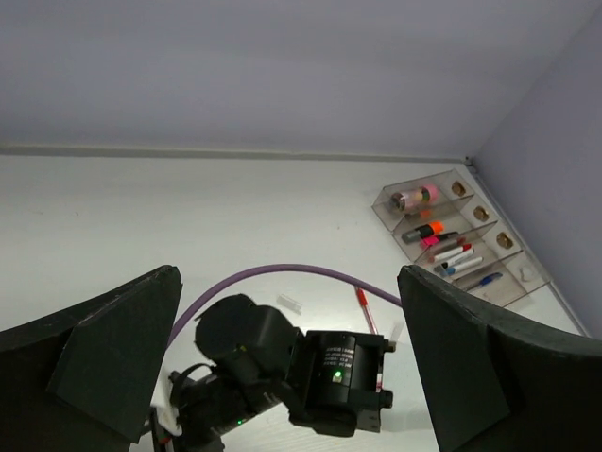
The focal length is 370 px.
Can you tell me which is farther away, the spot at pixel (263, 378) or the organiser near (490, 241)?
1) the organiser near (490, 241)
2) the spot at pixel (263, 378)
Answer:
1)
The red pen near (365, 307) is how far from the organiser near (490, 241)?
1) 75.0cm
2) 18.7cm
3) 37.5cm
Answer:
3)
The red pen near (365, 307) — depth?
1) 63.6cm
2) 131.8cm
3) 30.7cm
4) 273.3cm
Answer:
1)
